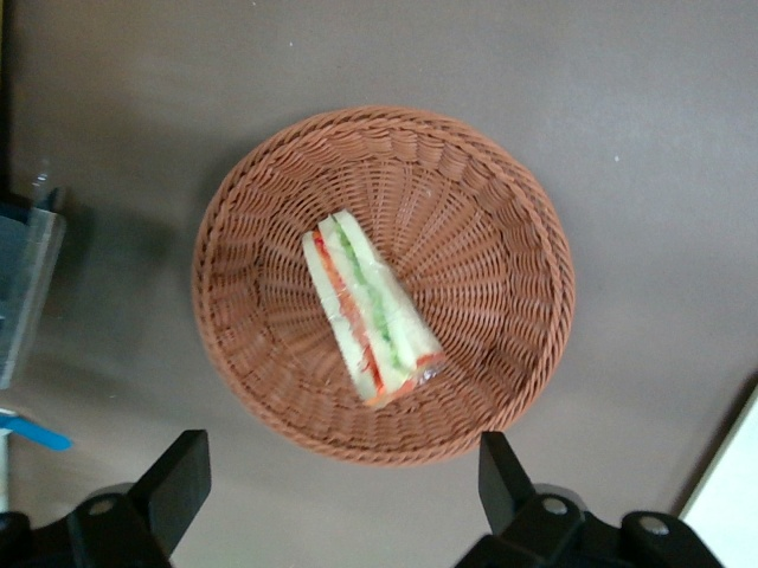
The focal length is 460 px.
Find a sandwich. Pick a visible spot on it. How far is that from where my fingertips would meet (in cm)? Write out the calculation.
Where the fingertips would meet: at (348, 437), depth ≈ 16.3 cm
Sandwich: at (367, 308), depth ≈ 31.4 cm
Forward = object depth - fingertip depth = 31.4 - 16.3 = 15.1 cm
Right of the fingertips ≈ 0.2 cm
Down from the fingertips ≈ -4.0 cm
Straight-line distance = √(forward² + right² + down²) = √(15.1² + 0.2² + (-4.0)²) = 15.6 cm
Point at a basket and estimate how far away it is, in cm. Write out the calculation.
Pixel: (498, 212)
Edges: (193, 286), (573, 286)
Size in the image = 573 - 193 = 380 px
Real size ≈ 28.9 cm
Depth = focal length · real size / size in the image = 460 · 28.9 / 380 = 35.0 cm
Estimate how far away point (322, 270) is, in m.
0.342
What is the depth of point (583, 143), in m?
0.356
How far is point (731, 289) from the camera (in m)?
0.384
